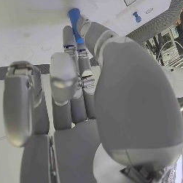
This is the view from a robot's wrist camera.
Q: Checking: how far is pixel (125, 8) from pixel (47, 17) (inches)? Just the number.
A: 5.8
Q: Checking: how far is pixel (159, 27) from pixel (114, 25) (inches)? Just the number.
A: 14.9
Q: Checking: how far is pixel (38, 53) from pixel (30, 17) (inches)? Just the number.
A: 4.4
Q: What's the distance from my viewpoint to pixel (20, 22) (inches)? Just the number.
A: 4.1
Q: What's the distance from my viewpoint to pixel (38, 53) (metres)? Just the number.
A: 0.208
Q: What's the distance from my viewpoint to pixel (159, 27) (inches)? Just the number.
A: 15.1
